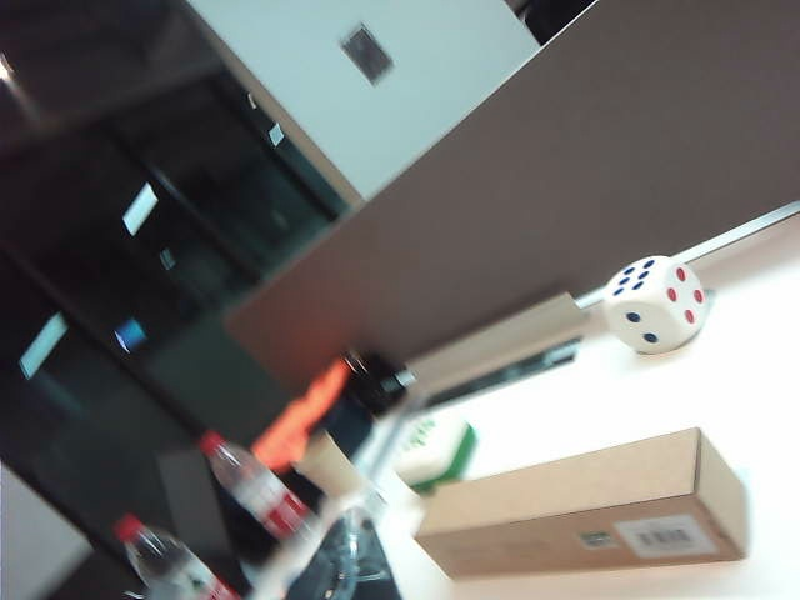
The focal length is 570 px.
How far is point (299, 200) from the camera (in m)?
4.129
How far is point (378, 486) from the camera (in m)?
0.874
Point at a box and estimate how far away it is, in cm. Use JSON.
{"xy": [656, 500], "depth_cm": 39.8}
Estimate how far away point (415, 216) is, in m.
0.880
